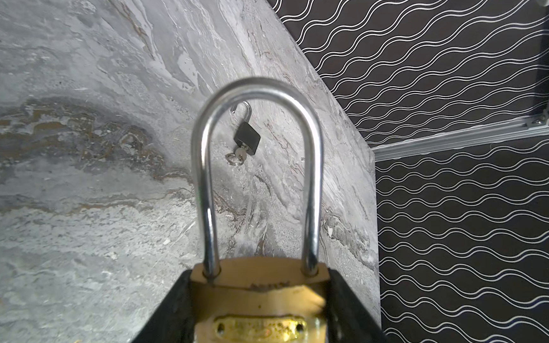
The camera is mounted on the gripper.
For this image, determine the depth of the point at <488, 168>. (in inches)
23.6in.
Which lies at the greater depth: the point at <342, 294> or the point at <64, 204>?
The point at <64, 204>.
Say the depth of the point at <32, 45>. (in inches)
5.2in.
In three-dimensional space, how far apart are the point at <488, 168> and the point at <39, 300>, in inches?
33.8in.
